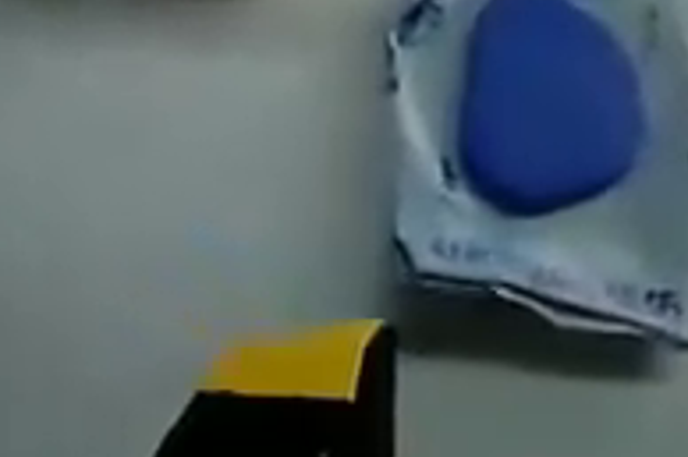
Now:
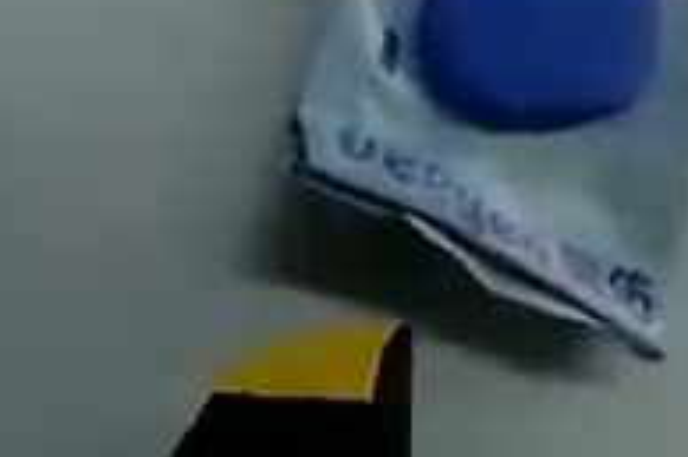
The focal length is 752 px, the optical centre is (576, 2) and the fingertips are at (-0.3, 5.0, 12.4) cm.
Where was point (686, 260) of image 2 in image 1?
out of view
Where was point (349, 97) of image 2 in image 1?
[430, 215]
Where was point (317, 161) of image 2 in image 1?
[421, 265]
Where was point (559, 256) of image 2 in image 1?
[604, 292]
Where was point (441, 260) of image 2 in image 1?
[519, 312]
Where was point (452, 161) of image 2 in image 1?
[513, 243]
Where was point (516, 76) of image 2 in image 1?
[542, 171]
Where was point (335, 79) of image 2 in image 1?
[416, 205]
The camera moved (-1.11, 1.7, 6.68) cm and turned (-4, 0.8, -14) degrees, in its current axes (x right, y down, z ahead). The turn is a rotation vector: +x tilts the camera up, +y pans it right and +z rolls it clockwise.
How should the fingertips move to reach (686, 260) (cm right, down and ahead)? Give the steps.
Match in image 1: out of view, so can't triangulate
Depth by eye ≈ 20.6 cm
Right of the camera ≈ 3.2 cm
Down from the camera ≈ 7.4 cm
Offset = (right, down, depth) − fingertips = (3.2, 7.4, 20.6) − (-0.3, 5.0, 12.4) = (3.5, 2.4, 8.2) cm
Would the fingertips close on that exact spot? no
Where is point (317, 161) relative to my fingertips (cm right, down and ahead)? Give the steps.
Match in image 1: (421, 265)
Lens distortion: large, but it has little effect on this depth
With the camera's turn undone = (421, 265) rotated by (4, -0.8, 14) degrees = (361, 163)
Disparity in x = 361 − 317 = 44 px
Pixels from centre = 361 − 576 = -215 px
Depth = (focal length × move right − pixels from centre × move ahead) / disparity = (752 × (-1.11) − (-215) × 6.68) / 44 = (-834.72 − (-1436.2)) / 44 = 601.48 / 44 = 13.7 cm
Right of the camera ≈ -5.0 cm
Down from the camera ≈ 3.1 cm
Offset = (right, down, depth) − fingertips = (-5.0, 3.1, 13.7) − (-0.3, 5.0, 12.4) = (-4.7, -1.9, 1.3) cm
Would the fingertips close on that exact spot? no
